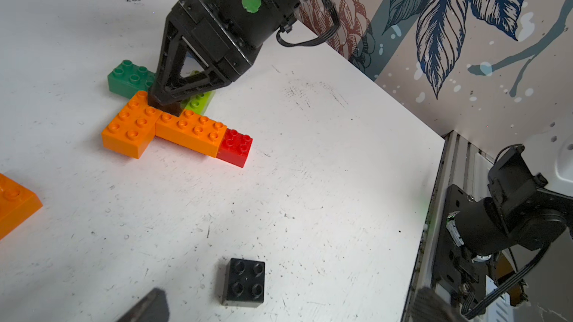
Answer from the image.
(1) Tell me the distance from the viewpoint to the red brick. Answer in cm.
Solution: 27.5 centimeters
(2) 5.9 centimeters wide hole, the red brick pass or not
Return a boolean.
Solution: True
